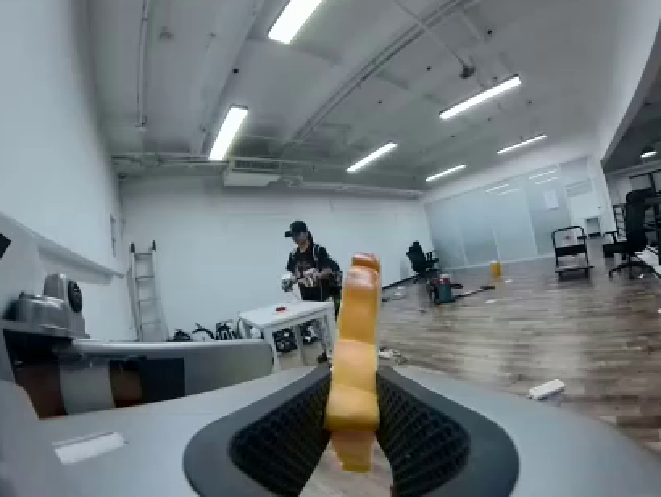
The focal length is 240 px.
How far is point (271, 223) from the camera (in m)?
4.625
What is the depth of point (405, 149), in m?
6.039
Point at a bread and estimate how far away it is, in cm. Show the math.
Location: (355, 342)
Opposite edges: (332, 363), (378, 363)
Size in pixels = 378 - 332 = 46 px
Actual size ≈ 2.1 cm
Depth = focal length · actual size / size in pixels = 240 · 2.1 / 46 = 11.0 cm
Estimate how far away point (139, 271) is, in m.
2.974
